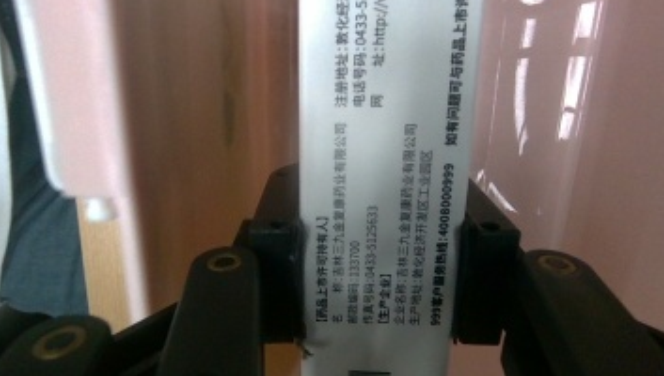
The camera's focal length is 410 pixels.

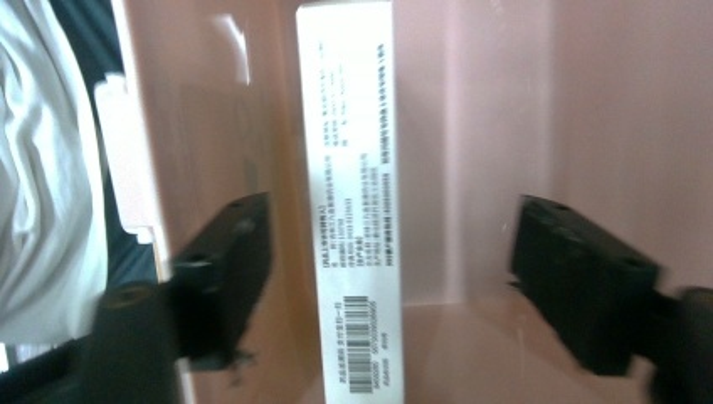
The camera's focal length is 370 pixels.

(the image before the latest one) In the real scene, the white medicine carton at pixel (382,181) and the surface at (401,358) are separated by 32 mm, point to point.
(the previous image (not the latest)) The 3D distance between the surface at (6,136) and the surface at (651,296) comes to 338 mm.
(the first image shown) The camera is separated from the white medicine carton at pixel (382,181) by 64 mm.
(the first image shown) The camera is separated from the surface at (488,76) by 175 mm.
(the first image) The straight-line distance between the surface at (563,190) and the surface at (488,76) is 65 mm.
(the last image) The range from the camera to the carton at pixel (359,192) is 116 mm.
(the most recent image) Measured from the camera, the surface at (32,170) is 221 mm away.
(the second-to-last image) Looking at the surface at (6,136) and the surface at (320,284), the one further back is the surface at (6,136).
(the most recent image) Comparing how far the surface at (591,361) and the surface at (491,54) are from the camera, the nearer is the surface at (591,361).
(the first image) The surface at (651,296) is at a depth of 209 mm.
